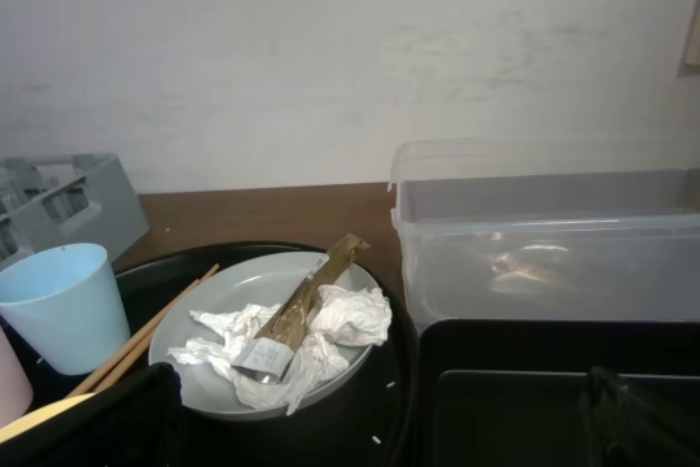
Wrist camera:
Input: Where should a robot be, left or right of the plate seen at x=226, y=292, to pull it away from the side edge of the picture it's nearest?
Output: right
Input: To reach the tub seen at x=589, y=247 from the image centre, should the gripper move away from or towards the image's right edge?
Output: towards
